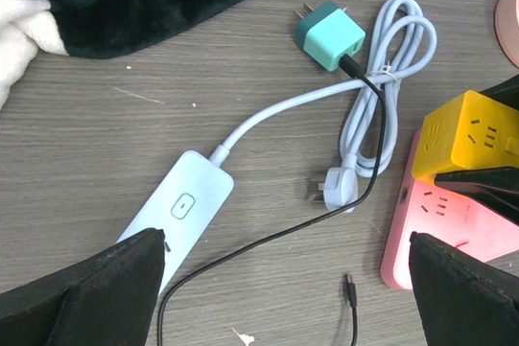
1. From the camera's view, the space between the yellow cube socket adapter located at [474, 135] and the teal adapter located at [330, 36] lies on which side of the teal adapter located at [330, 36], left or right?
right
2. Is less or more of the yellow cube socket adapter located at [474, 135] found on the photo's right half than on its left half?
more
